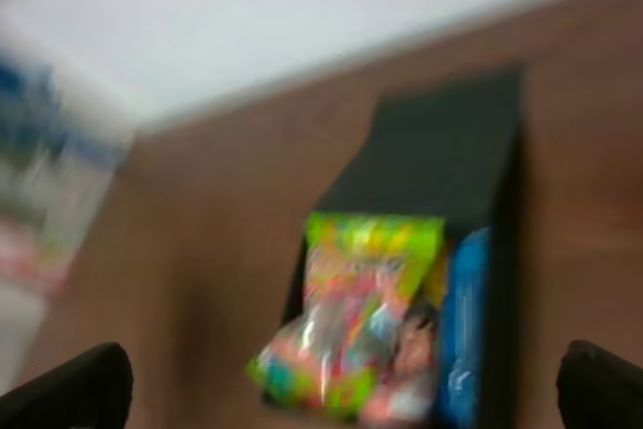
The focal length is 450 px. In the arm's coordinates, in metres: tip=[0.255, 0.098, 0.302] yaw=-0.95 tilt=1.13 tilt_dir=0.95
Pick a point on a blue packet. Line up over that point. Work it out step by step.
Blue packet: pixel (465, 326)
Where the gripper would land: below the picture
Error right in the picture ≈ -0.055 m
Error up in the picture ≈ 0.100 m
Picture right, in the arm's axes = (cos(yaw), sin(yaw)) = (cos(-0.95), sin(-0.95)) = (0.582, -0.813)
Picture up, in the arm's axes = (-sin(yaw), cos(yaw)) = (0.813, 0.582)
Move = error right · picture right + error up · picture up = -0.055 · (0.582, -0.813) + 0.100 · (0.813, 0.582) = (0.049, 0.103) m
New position = tip + move = (0.255, 0.098) + (0.049, 0.103) = (0.304, 0.201) m
Distance to move = √(0.049² + 0.103²) = 0.114 m
Lined up already (within 0.02 m)? 0.114 ≥ 0.02, so no
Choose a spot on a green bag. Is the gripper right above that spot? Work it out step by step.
Green bag: pixel (356, 309)
Where the gripper would land: below the picture
Error right in the picture ≈ -0.131 m
Error up in the picture ≈ 0.118 m
Picture right, in the arm's axes = (cos(yaw), sin(yaw)) = (cos(-0.95), sin(-0.95)) = (0.582, -0.813)
Picture up, in the arm's axes = (-sin(yaw), cos(yaw)) = (0.813, 0.582)
Move = error right · picture right + error up · picture up = -0.131 · (0.582, -0.813) + 0.118 · (0.813, 0.582) = (0.020, 0.175) m
New position = tip + move = (0.255, 0.098) + (0.020, 0.175) = (0.275, 0.273) m
Distance to move = √(0.020² + 0.175²) = 0.176 m
Lined up (within 0.02 m)? 0.176 ≥ 0.02, so no
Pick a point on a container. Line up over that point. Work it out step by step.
Container: pixel (444, 159)
Where the gripper would land: below the picture
Error right in the picture ≈ -0.052 m
Error up in the picture ≈ 0.279 m
Picture right, in the arm's axes = (cos(yaw), sin(yaw)) = (cos(-0.95), sin(-0.95)) = (0.582, -0.813)
Picture up, in the arm's axes = (-sin(yaw), cos(yaw)) = (0.813, 0.582)
Move = error right · picture right + error up · picture up = -0.052 · (0.582, -0.813) + 0.279 · (0.813, 0.582) = (0.197, 0.205) m
New position = tip + move = (0.255, 0.098) + (0.197, 0.205) = (0.452, 0.303) m
Distance to move = √(0.197² + 0.205²) = 0.284 m
Lined up already (within 0.02 m)? 0.284 ≥ 0.02, so no
